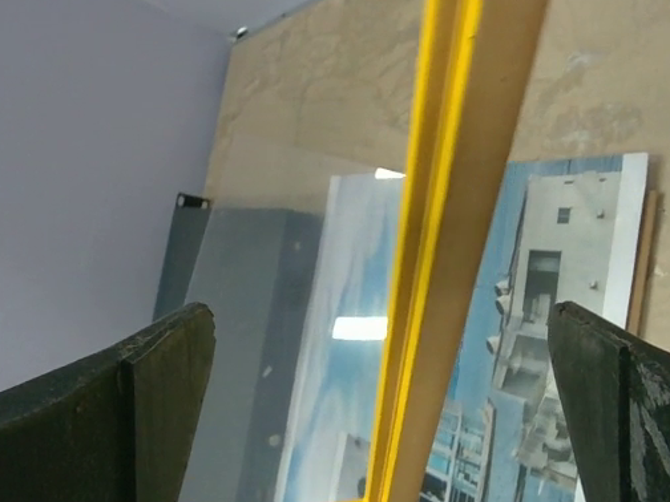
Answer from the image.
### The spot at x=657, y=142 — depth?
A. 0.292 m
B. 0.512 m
A.

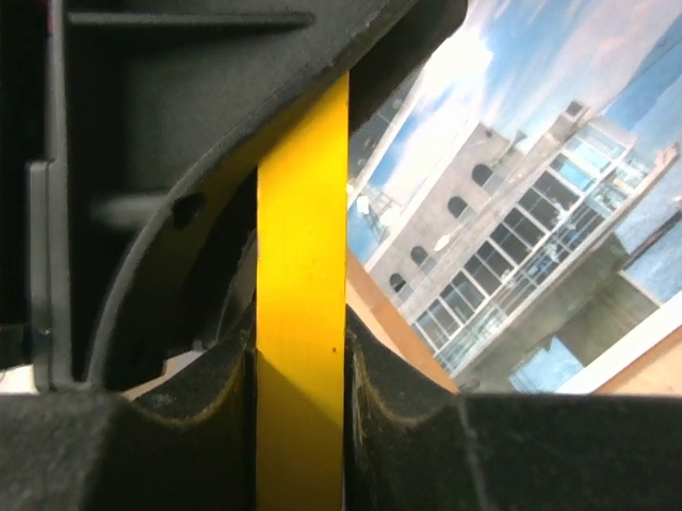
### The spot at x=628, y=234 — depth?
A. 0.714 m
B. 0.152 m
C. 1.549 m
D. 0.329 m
D.

